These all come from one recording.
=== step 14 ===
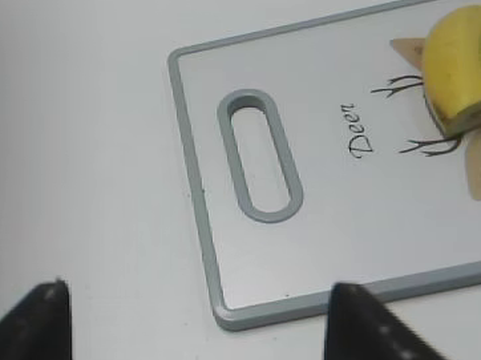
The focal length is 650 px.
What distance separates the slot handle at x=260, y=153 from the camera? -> 41.2 cm
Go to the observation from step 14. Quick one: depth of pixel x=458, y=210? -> 37.5 cm
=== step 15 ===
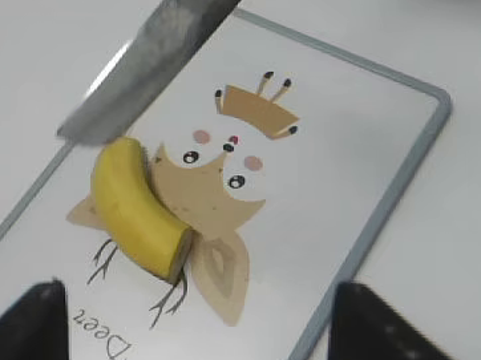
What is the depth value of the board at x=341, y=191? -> 41.5 cm
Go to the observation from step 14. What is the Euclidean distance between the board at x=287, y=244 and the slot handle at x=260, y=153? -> 7.0 cm
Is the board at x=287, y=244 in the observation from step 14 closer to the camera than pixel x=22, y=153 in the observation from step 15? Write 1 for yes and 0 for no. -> 1
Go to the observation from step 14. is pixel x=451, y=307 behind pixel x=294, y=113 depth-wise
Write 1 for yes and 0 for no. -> 0
